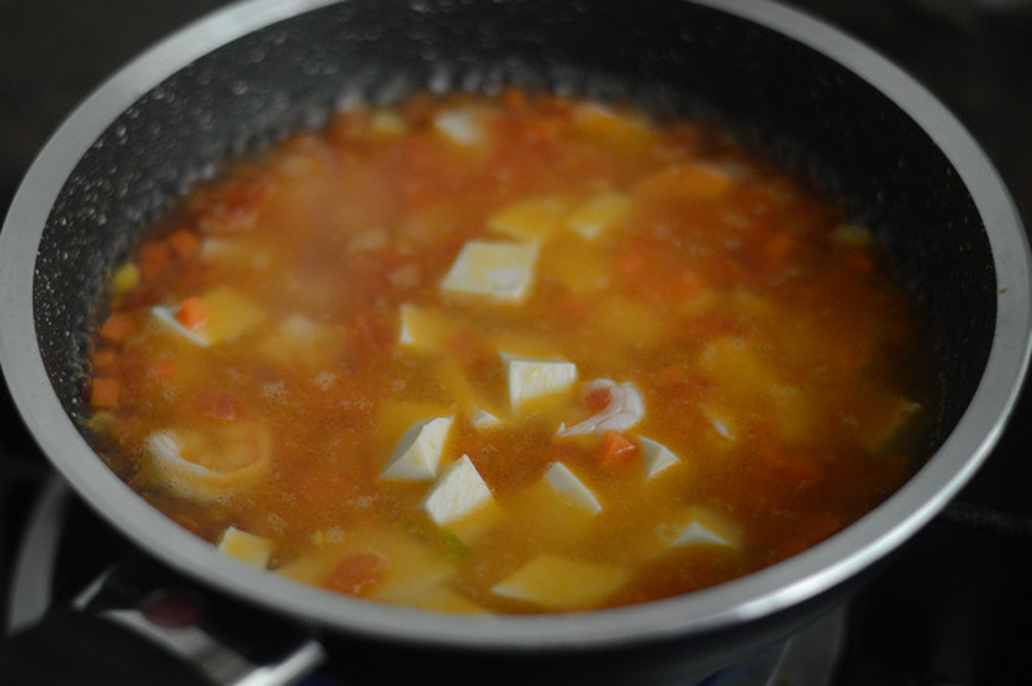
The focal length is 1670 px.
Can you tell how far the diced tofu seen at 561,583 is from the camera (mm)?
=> Looks like 381 millimeters.
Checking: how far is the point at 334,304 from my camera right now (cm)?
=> It's roughly 45.3 centimeters from the lens.
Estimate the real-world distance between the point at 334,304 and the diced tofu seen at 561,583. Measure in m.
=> My estimate is 0.114 meters.
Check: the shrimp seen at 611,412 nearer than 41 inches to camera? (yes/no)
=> Yes.
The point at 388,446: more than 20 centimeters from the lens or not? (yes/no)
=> Yes.
